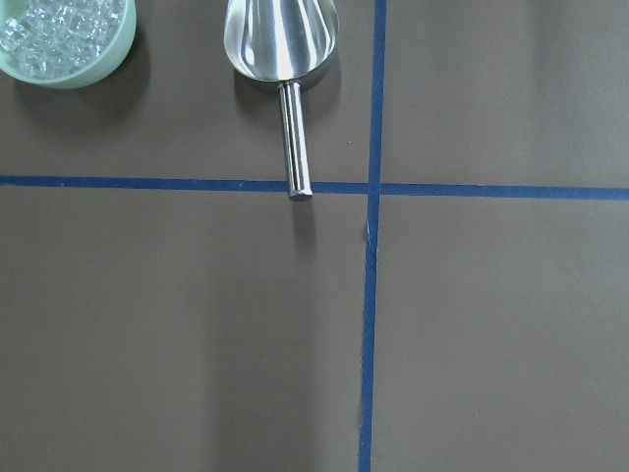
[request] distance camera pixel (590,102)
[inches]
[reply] 15.3 in
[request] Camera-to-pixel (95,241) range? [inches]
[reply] 16.4 in
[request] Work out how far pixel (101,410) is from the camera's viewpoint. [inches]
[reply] 15.9 in
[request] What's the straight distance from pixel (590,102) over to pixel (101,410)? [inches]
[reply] 19.8 in
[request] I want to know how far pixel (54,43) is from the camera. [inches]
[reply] 15.6 in
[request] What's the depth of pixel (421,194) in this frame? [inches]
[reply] 15.5 in
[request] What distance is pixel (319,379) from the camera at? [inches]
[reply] 15.4 in
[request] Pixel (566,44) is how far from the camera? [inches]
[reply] 15.5 in
